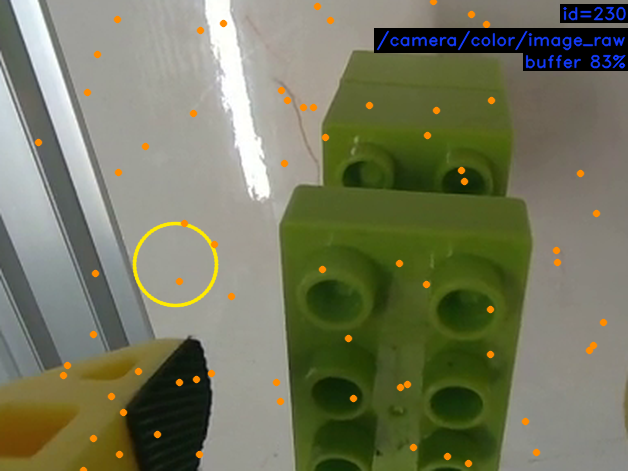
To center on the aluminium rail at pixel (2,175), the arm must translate left.
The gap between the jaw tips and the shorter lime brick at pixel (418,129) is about 37 mm.
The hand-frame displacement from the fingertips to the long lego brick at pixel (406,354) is 1 mm left, 1 mm up and 2 mm forward.
